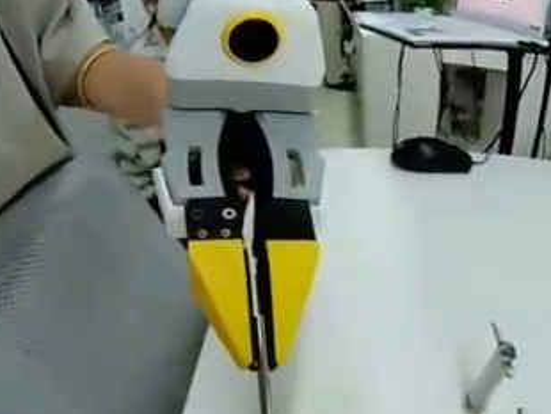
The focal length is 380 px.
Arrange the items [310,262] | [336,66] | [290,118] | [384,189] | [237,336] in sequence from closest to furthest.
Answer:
1. [237,336]
2. [310,262]
3. [290,118]
4. [384,189]
5. [336,66]

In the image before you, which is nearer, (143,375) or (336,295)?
(143,375)

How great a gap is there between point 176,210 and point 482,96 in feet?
8.64

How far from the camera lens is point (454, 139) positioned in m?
2.32

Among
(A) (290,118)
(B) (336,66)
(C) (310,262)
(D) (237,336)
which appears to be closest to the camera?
(D) (237,336)

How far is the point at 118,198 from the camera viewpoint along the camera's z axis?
10.85 inches

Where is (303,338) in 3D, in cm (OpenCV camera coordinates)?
(2.1, 9.8, 26.9)

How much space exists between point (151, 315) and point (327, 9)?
12.203 feet

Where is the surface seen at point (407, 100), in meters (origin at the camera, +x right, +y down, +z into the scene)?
(0.740, -0.631, 2.000)

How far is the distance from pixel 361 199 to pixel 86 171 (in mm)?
291

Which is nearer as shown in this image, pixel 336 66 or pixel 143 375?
pixel 143 375

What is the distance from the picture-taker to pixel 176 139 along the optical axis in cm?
17.1

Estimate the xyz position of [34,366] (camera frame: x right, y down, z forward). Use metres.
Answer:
(-0.156, 0.095, 0.189)

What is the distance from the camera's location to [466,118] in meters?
2.38

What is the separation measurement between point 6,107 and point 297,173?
195mm

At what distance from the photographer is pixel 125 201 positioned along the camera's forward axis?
280 mm

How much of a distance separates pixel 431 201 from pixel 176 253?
0.28 metres

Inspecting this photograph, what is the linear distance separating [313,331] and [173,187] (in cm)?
17.3

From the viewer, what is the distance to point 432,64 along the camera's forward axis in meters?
1.81

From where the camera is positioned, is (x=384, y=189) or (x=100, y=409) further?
(x=384, y=189)

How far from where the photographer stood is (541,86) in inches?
62.93

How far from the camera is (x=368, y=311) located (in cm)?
28.3

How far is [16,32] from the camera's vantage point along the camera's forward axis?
222 mm
